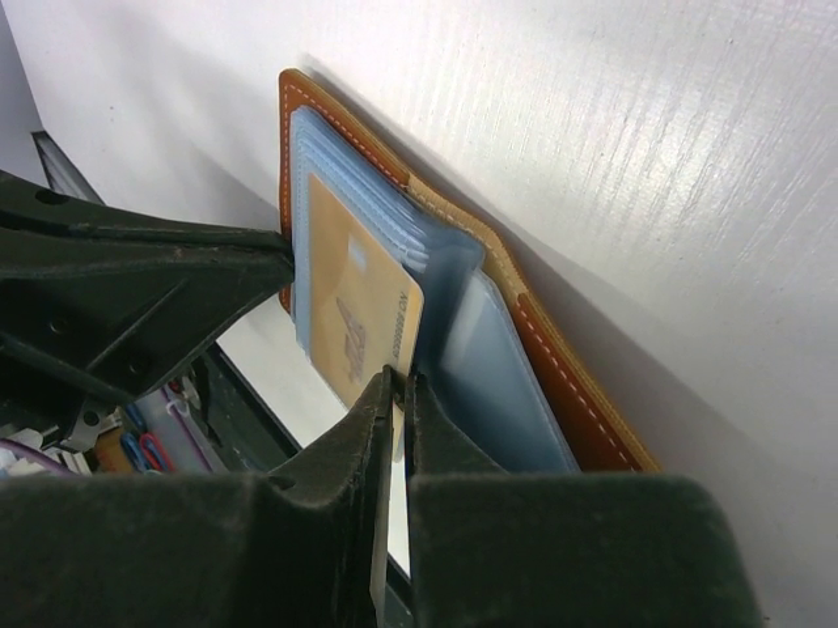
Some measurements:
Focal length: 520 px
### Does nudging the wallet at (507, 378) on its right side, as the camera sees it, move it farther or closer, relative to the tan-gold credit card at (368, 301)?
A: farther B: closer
B

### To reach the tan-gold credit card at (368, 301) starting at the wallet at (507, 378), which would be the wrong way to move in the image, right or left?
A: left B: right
B

